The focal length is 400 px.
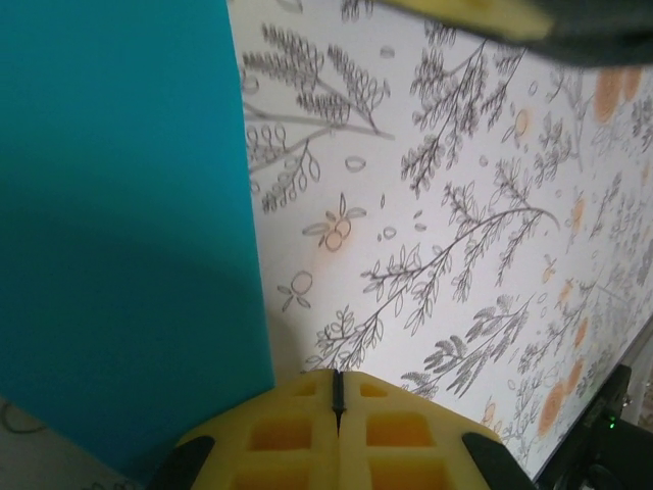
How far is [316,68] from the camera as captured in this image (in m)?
0.081

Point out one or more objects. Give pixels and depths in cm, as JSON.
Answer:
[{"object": "paper", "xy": [122, 225], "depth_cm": 5.8}]

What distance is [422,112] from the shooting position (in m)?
0.107

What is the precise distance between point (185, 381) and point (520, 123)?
0.463ft

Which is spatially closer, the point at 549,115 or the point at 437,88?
the point at 437,88

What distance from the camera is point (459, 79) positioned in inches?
4.52

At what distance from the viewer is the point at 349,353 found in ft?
0.358

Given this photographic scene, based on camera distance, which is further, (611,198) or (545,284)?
(611,198)

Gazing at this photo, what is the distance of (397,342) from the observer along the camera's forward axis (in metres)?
0.123

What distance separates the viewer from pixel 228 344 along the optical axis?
7.5 centimetres

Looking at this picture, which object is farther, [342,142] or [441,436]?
[342,142]

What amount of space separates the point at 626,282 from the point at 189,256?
1.287 feet

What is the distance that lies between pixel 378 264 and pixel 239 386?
0.162ft

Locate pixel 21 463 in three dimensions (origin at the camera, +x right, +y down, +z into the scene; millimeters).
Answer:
(-48, 34, 61)

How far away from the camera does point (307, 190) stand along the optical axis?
8.7 cm

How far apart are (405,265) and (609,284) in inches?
10.32

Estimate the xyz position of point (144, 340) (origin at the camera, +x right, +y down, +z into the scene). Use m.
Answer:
(-0.030, 0.015, 0.064)

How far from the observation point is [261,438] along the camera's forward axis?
0.234ft
